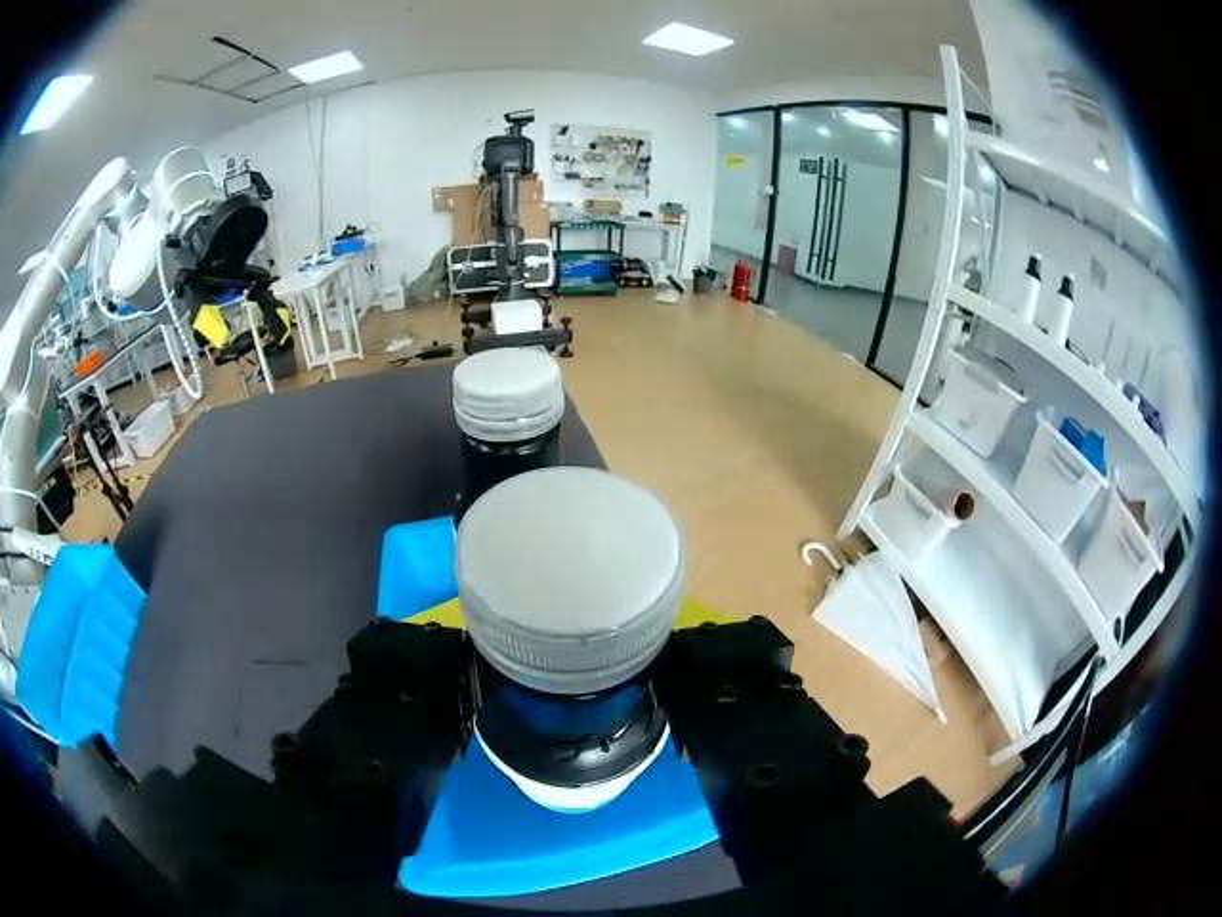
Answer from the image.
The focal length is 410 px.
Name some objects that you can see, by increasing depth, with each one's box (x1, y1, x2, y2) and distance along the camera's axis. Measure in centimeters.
white plastic bin: [871, 468, 959, 564], 93.6 cm
white umbrella: [802, 544, 947, 722], 94.3 cm
white table: [271, 256, 365, 380], 229.7 cm
cardboard box: [433, 178, 550, 246], 314.0 cm
white plastic bin: [380, 285, 407, 311], 337.6 cm
red fire extinguisher: [731, 260, 752, 302], 369.1 cm
white table: [615, 218, 685, 283], 414.8 cm

